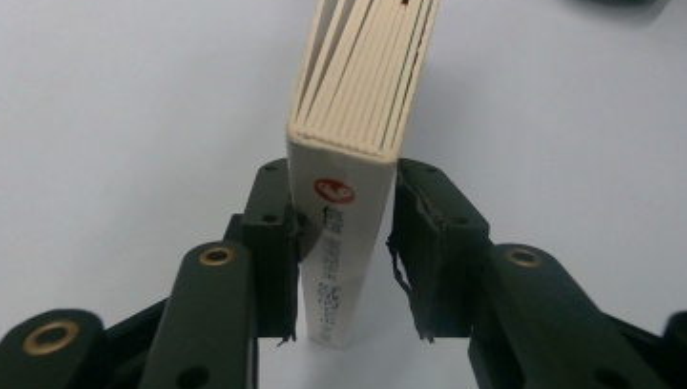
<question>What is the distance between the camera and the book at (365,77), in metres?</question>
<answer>about 0.076 metres</answer>
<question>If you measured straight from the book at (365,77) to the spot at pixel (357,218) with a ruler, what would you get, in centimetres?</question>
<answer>about 2.8 centimetres</answer>
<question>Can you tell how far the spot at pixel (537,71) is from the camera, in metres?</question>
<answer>about 0.254 metres</answer>
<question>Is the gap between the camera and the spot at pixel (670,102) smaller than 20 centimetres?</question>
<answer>no</answer>
